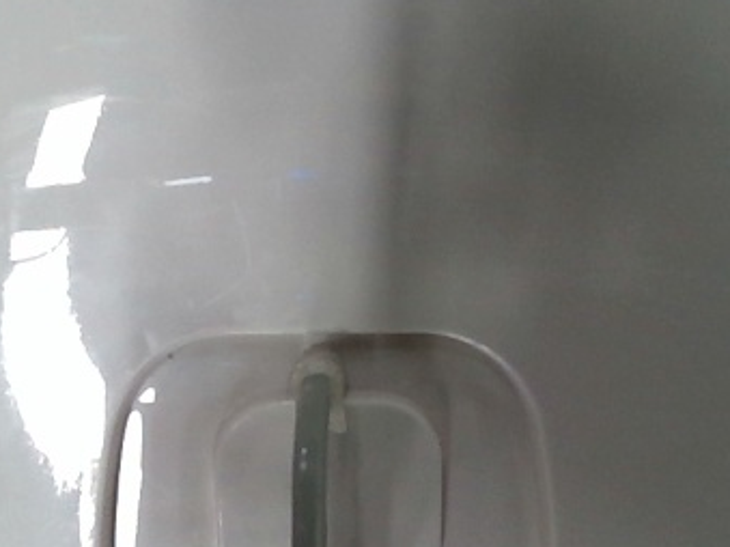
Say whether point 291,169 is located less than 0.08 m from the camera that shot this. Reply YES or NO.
NO
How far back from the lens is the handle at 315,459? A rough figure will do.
0.17 m
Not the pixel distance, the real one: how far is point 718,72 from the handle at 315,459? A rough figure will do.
0.13 m
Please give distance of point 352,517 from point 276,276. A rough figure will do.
0.06 m
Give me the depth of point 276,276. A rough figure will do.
0.19 m
